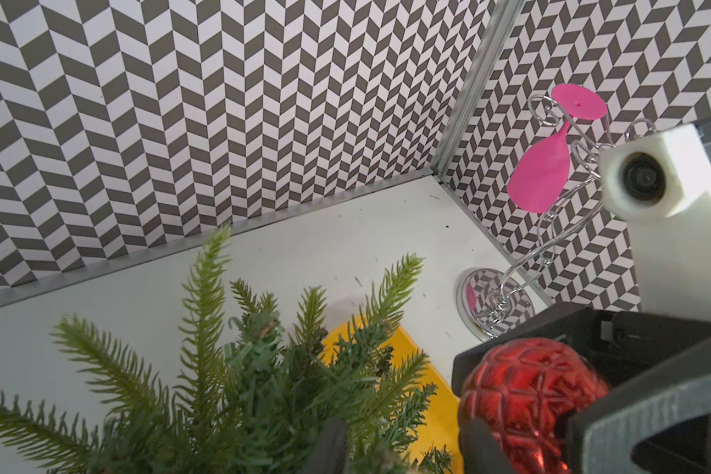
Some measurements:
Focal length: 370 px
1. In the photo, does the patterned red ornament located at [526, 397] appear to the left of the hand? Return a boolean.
false
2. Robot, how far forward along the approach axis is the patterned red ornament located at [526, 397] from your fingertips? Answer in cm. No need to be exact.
1 cm
